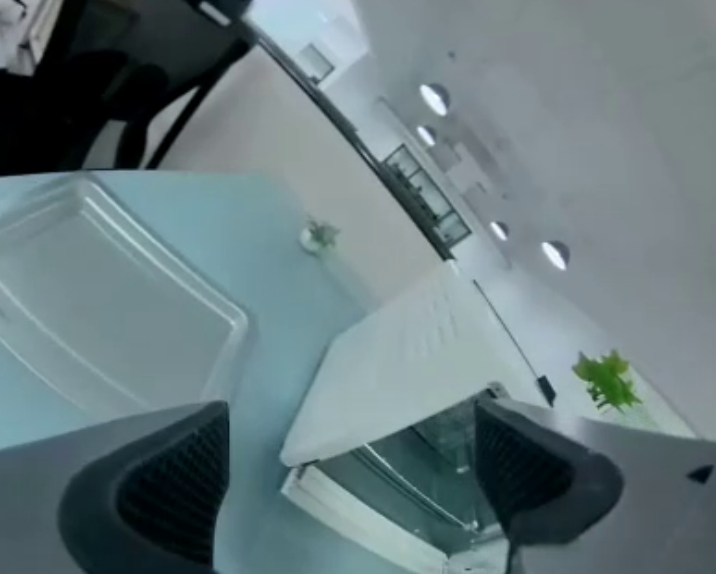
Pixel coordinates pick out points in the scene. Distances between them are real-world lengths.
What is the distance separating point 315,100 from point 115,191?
60.7 cm

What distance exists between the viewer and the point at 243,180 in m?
0.62

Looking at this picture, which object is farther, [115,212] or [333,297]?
[333,297]

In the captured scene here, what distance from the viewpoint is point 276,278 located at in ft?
1.65

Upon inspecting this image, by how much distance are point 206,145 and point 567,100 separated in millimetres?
3872

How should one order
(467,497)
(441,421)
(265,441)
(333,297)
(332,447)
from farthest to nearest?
1. (333,297)
2. (441,421)
3. (467,497)
4. (265,441)
5. (332,447)

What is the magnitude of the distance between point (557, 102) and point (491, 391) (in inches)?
162.54

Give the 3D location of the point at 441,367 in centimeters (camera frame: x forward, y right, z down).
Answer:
(22.4, 6.9, 6.7)

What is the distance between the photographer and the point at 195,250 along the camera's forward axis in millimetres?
368

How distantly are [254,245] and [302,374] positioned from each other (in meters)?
0.26

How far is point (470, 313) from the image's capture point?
0.835 feet

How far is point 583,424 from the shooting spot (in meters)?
0.05

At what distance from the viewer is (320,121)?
706 millimetres

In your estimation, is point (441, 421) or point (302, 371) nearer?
point (302, 371)

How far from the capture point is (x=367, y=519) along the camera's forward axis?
11.35 inches

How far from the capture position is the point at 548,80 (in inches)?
97.92

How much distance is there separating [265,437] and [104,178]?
39.4cm

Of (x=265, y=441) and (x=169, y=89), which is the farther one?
(x=169, y=89)

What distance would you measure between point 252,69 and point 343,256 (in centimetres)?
64.9

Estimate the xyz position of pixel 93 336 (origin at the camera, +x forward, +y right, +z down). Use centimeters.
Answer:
(19.7, -24.1, 4.9)

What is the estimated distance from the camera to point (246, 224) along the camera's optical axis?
1.717 feet

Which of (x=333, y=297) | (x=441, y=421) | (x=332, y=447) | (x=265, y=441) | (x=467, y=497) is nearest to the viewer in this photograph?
(x=332, y=447)

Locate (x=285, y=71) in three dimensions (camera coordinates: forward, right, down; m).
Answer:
(0.671, -0.209, -0.628)
